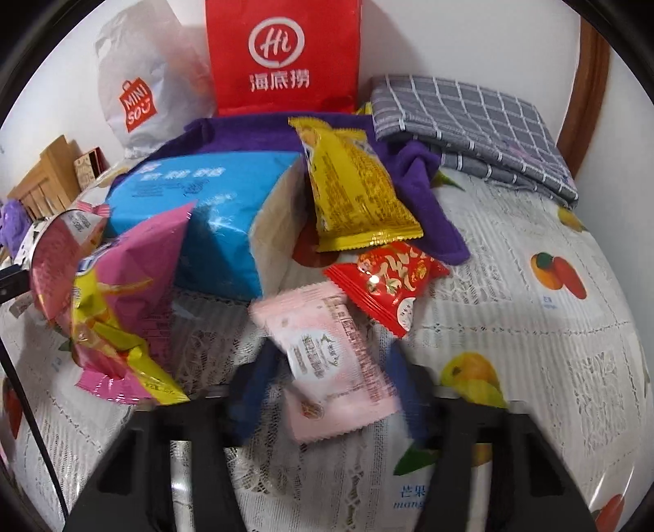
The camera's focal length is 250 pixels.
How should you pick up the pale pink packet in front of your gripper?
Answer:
Close your jaws gently around the middle of the packet so you don't crush what's inside or burst the wrapper.
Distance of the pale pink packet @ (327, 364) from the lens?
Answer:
The camera is 4.2 inches from the pale pink packet @ (327, 364).
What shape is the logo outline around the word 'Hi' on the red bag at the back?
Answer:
The outline around it is a circle.
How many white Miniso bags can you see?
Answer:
Just one
